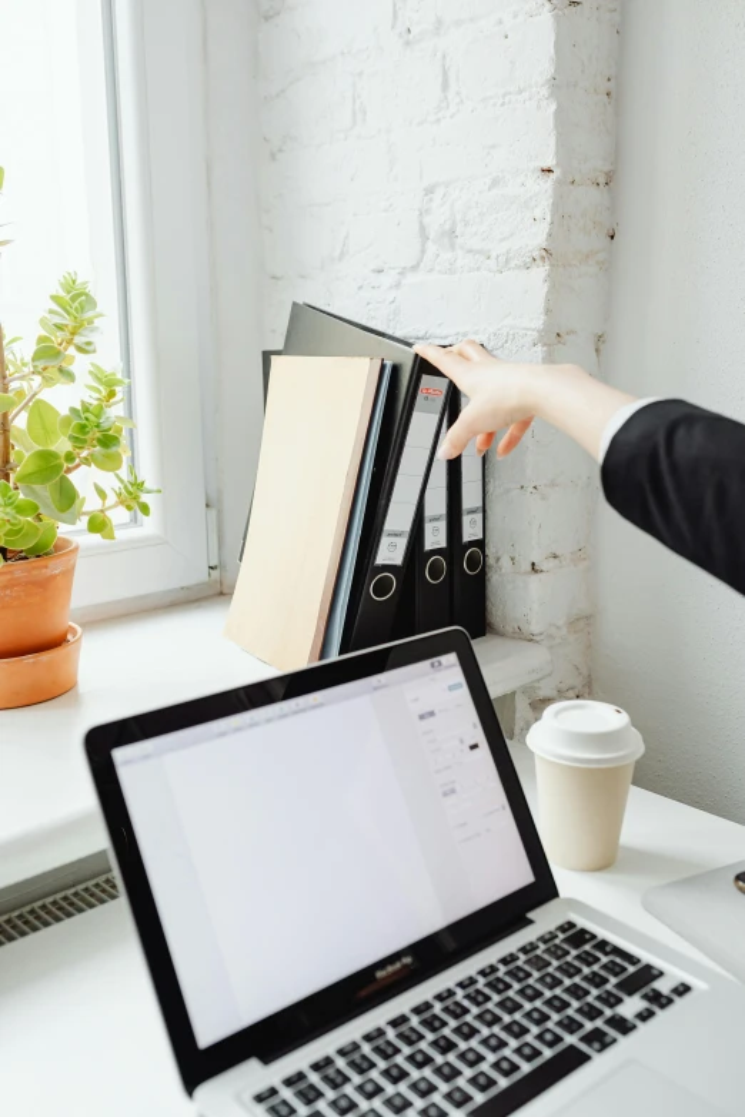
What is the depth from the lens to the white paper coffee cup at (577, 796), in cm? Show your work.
Edges: (585, 699), (585, 872)
Real span across the view ≈ 14.9 cm
Span in the image = 872 - 699 = 173 px
Focal length ≈ 1000 px
Depth = focal length * real span / span in the image = 1000 * 14.9 / 173 = 86.1 cm
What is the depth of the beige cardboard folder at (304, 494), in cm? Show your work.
Edges: (332, 356), (275, 670)
Real span across the view ≈ 36.0 cm
Span in the image = sqrt((332 - 275)^2 + (670 - 356)^2) = 319 px
Depth = focal length * real span / span in the image = 1000 * 36.0 / 319 = 112.9 cm
